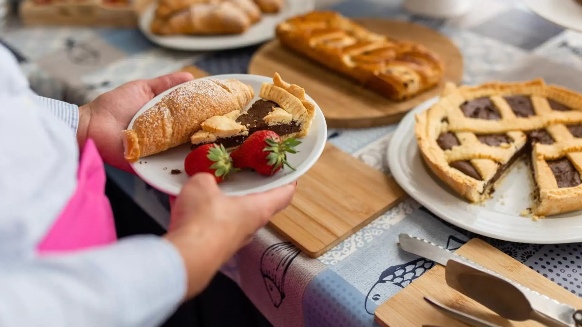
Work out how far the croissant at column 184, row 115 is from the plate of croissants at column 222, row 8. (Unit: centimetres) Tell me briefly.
About 39.0 cm.
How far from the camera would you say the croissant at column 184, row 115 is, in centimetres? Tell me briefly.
Approximately 90.1 cm.
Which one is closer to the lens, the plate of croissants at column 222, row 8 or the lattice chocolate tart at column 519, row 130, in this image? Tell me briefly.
The lattice chocolate tart, I think.
